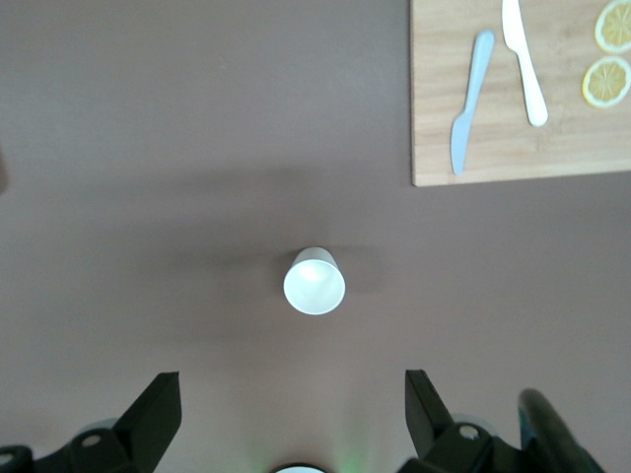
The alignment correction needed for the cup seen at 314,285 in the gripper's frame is 0.4 inches right and 1.6 inches down.
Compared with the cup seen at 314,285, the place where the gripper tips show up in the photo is lower.
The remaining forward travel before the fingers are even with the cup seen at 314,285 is 13.2 inches.
